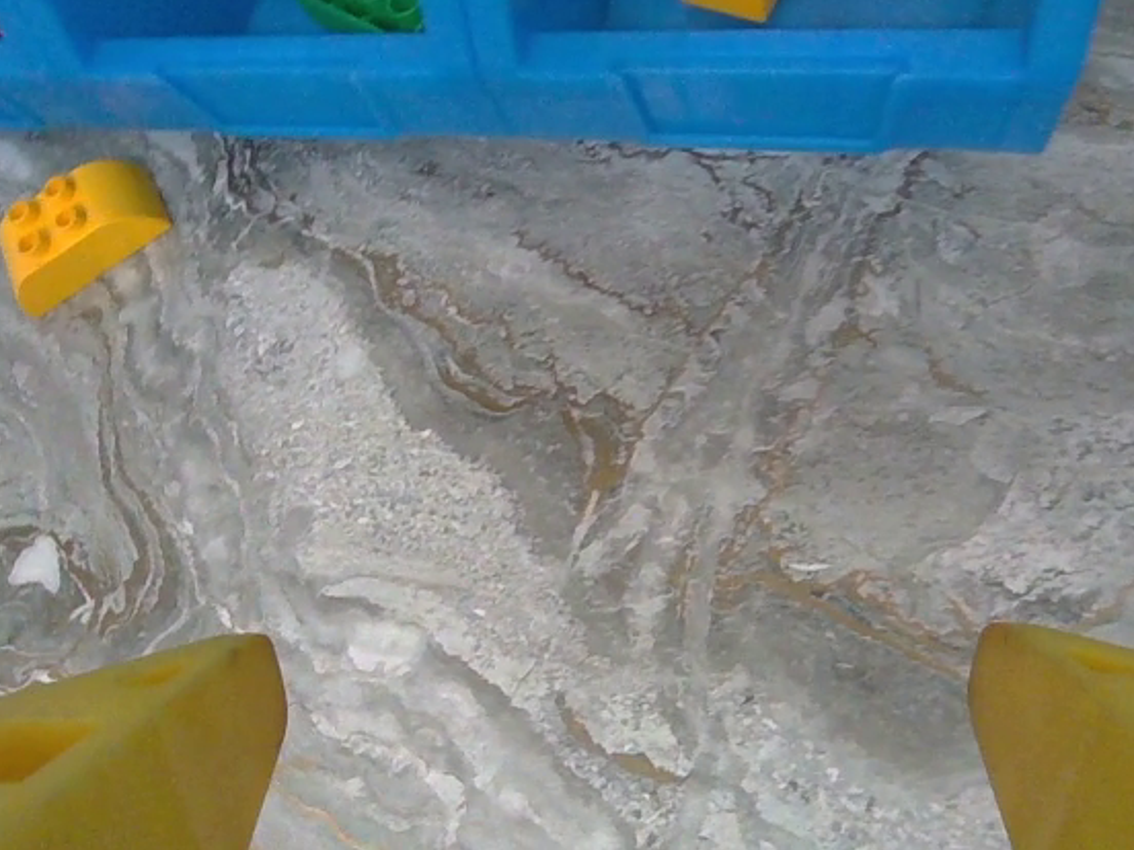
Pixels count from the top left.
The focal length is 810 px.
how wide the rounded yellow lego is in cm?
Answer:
Something like 3.8 cm.
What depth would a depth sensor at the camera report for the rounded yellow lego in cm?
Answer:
About 28.6 cm from the camera.
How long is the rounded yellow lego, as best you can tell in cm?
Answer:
About 6.0 cm, I think.
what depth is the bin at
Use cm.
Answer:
Maybe 20.4 cm.
